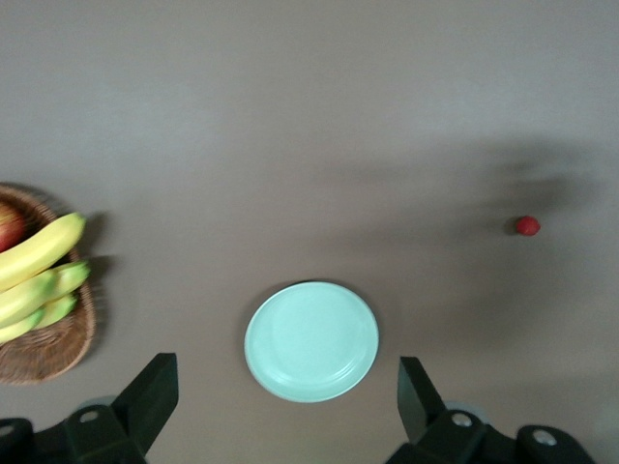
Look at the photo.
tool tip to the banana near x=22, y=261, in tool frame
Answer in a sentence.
The banana near x=22, y=261 is 32.8 centimeters left, 0.9 centimeters up and 27.0 centimeters forward.
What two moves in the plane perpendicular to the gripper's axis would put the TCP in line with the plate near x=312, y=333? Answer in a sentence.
The in-plane displacement from the gripper axis to the plate near x=312, y=333 amounts to 1.0 centimeters right and 12.4 centimeters down.
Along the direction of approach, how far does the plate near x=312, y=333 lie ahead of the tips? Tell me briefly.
Roughly 40.4 centimeters.
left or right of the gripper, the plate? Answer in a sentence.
Pretty sure it's right.
